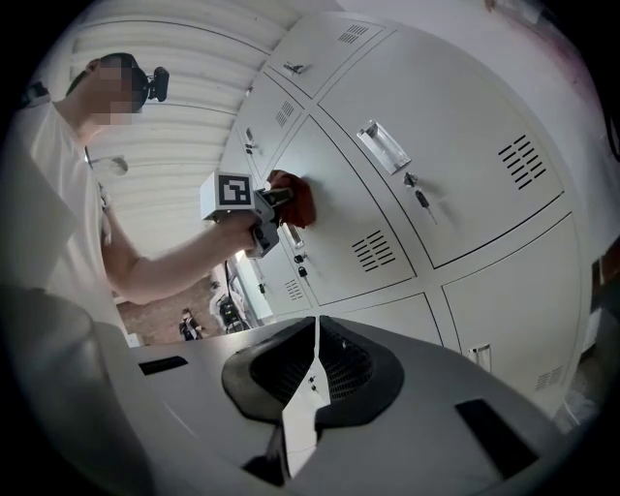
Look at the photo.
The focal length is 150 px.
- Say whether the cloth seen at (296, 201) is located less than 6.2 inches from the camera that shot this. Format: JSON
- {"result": false}
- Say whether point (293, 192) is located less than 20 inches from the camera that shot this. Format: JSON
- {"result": true}
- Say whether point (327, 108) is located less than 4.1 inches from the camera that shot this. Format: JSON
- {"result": false}
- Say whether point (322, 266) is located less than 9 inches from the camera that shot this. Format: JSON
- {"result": false}
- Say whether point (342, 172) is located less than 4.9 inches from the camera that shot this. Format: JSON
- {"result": false}
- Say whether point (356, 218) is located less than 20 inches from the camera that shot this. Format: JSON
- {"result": true}
